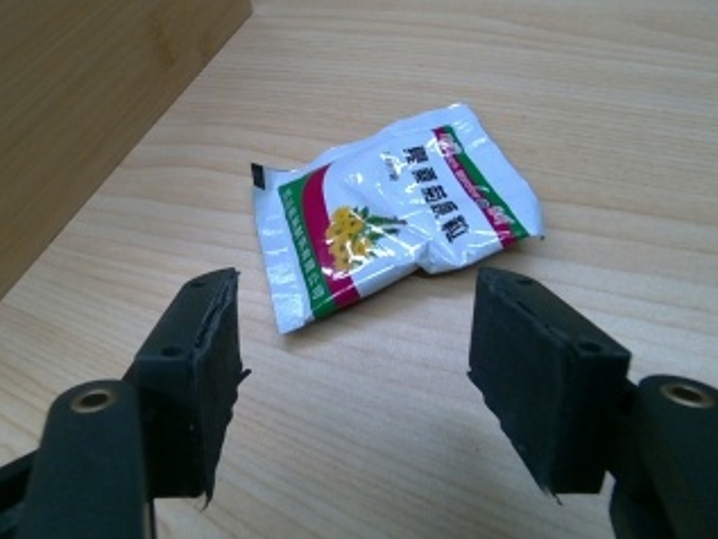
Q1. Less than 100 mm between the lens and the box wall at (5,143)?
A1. No

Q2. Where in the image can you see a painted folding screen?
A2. Painted folding screen not visible

